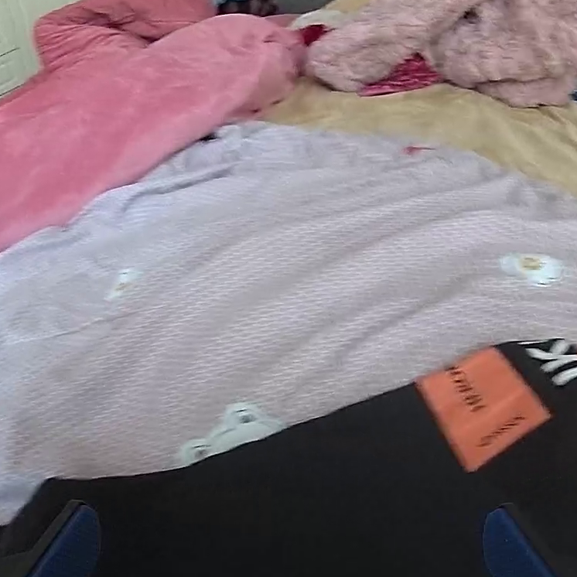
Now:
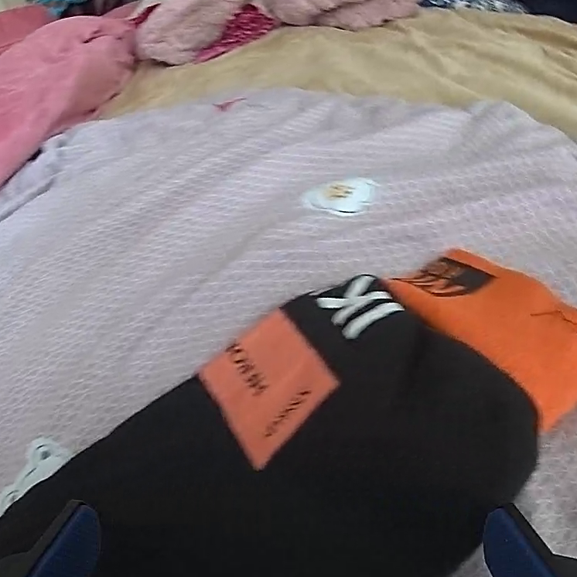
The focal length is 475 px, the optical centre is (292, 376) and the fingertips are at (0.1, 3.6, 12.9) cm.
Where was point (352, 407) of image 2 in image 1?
[557, 436]
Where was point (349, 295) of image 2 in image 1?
[553, 351]
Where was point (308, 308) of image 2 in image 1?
[520, 354]
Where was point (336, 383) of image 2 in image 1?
[549, 416]
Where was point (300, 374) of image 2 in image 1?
[515, 403]
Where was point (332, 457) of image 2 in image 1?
[538, 470]
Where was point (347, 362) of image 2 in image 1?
[557, 402]
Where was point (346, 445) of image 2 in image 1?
[549, 463]
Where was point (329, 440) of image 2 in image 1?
[536, 457]
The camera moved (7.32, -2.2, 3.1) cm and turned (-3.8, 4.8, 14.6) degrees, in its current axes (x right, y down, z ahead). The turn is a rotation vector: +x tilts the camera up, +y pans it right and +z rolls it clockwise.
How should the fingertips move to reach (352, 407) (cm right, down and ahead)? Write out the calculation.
Same point in image 1: (557, 436)
Lens distortion: too large to triangulate
Depth ≈ 14.2 cm
Right of the camera = (x - centre x) · depth / focal length = (352 - 292) · 14.2 / 475 = 1.8 cm
Down from the camera = (y - centre y) · depth / focal length = (407 - 376) · 14.2 / 475 = 0.9 cm
Offset = (right, down, depth) - fingertips = (1.8, 0.9, 14.2) - (0.1, 3.6, 12.9) = (1.7, -2.7, 1.3) cm
Between the fingers? no
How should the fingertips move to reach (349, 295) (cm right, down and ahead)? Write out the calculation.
Same point in image 1: (553, 351)
Lens distortion: too large to triangulate
Depth ≈ 16.6 cm
Right of the camera = (x - centre x) · depth / focal length = (349 - 292) · 16.6 / 475 = 2.0 cm
Down from the camera = (y - centre y) · depth / focal length = (295 - 376) · 16.6 / 475 = -2.8 cm
Offset = (right, down, depth) - fingertips = (2.0, -2.8, 16.6) - (0.1, 3.6, 12.9) = (1.9, -6.4, 3.7) cm
Between the fingers? no
